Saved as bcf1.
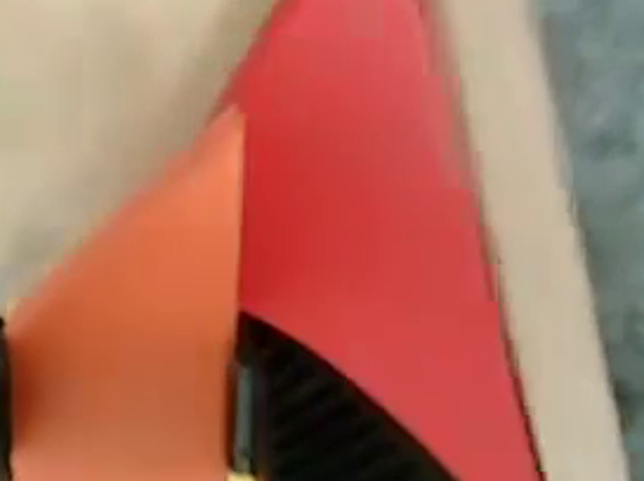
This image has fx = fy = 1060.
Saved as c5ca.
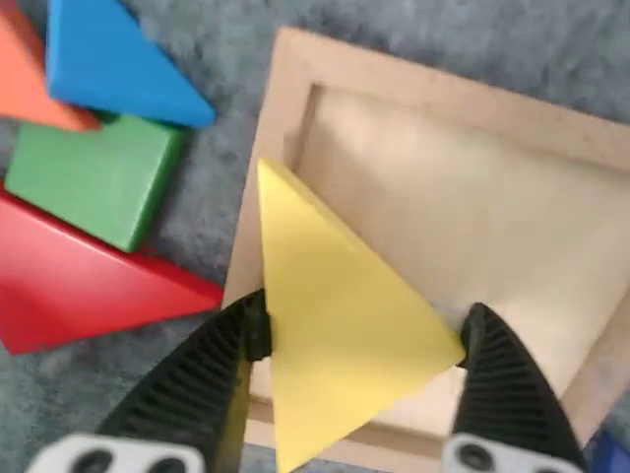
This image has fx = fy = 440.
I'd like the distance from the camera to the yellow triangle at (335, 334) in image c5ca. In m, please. It's 0.113 m away.
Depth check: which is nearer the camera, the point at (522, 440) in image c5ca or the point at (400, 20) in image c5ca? The point at (522, 440) in image c5ca is the nearer one.
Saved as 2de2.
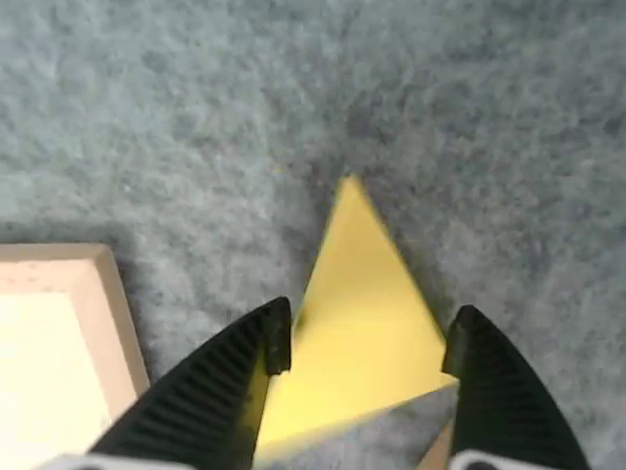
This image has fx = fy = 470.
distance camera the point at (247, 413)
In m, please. Around 0.092 m.
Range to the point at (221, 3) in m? It's roughly 0.099 m from the lens.
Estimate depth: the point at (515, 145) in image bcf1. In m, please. About 0.134 m from the camera.
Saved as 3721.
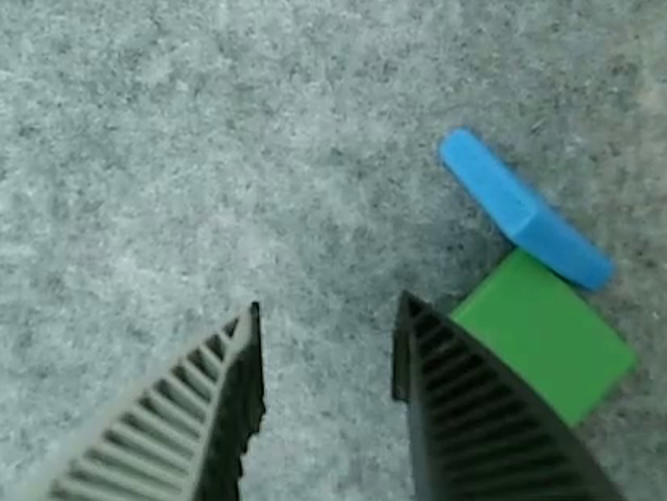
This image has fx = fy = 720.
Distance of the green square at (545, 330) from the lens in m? About 0.157 m from the camera.
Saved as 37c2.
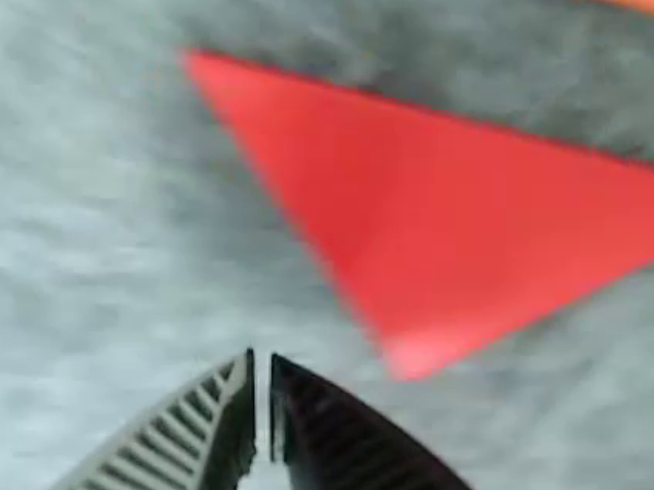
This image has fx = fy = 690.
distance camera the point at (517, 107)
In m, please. Maybe 0.123 m.
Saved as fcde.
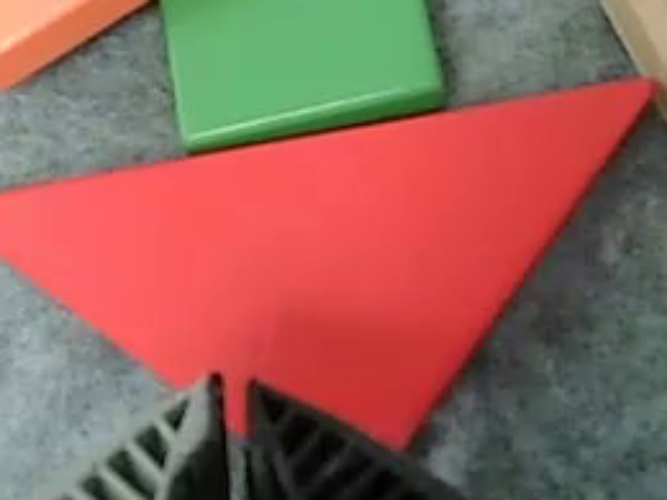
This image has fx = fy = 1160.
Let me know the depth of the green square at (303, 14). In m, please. Around 0.161 m.
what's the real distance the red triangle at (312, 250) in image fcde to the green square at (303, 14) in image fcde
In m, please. Around 0.034 m, point to point.
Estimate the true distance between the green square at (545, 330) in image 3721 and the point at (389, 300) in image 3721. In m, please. My estimate is 0.035 m.
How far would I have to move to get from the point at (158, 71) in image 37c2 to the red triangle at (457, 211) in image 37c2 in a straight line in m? Best guess: 0.059 m.
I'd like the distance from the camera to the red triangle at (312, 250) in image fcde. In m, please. It's roughly 0.151 m from the lens.
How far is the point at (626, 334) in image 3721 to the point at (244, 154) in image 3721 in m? roughly 0.099 m
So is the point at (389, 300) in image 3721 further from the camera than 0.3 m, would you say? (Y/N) N
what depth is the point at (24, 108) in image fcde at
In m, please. Estimated at 0.171 m.
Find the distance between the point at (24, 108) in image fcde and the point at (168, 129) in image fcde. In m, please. ~0.022 m
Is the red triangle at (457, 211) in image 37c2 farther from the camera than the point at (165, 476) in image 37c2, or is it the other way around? That's the red triangle at (457, 211) in image 37c2.
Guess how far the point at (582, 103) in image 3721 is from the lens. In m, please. Its depth is about 0.173 m.
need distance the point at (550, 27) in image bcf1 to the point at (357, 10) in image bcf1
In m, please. It's about 0.026 m.
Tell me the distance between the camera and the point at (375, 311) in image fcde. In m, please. The depth is 0.148 m.
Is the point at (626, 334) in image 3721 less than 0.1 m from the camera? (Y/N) N
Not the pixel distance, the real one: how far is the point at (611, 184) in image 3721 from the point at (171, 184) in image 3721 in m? Roughly 0.104 m.
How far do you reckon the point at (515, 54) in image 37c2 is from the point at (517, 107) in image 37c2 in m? roughly 0.009 m
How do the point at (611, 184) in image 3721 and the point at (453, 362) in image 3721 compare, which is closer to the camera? The point at (453, 362) in image 3721 sits closer.
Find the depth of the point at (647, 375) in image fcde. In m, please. I'd say 0.151 m.
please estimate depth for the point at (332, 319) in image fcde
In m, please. It's roughly 0.148 m from the lens.
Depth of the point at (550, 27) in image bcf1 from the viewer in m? It's about 0.137 m away.
